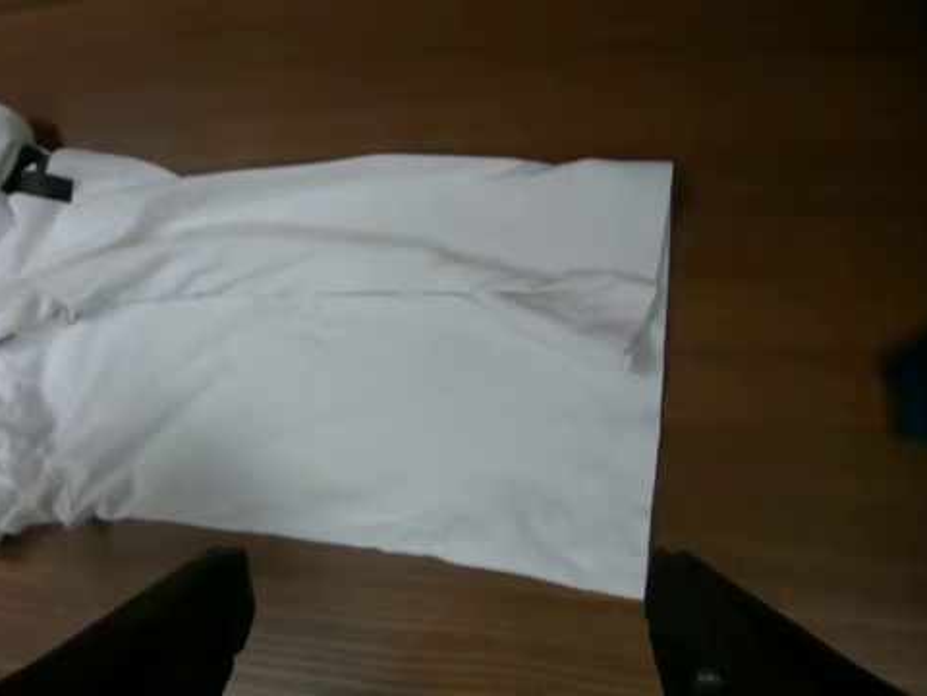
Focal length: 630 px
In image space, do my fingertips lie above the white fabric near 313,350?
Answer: No
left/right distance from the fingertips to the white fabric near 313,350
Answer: Left by 11 centimetres
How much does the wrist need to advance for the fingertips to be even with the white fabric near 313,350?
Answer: Approx. 37 centimetres
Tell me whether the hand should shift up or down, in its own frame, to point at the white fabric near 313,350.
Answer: Down
